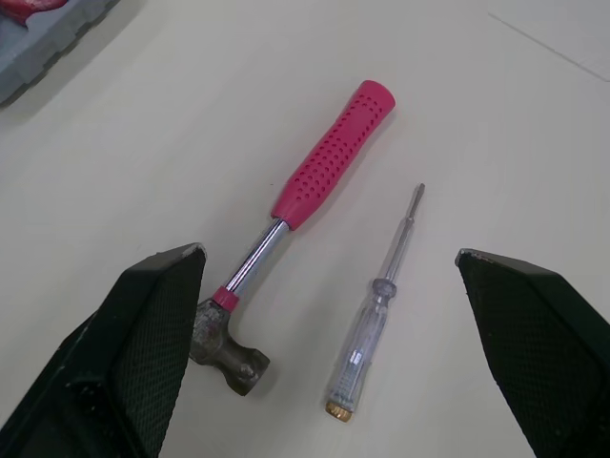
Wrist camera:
Question: What's farther from the viewpoint: the surface at (109, 309) or the surface at (171, 224)?
Answer: The farther one is the surface at (171, 224).

Question: Tell me the distance between the camera and the surface at (284, 137).
Answer: 21.8 centimeters, roughly.

Question: What's the camera's distance to the surface at (499, 23)?
Answer: Close to 26.1 centimeters.

Question: Using depth, how far is the surface at (15, 122) from the surface at (109, 309)?
Answer: They're about 19.2 centimeters apart.

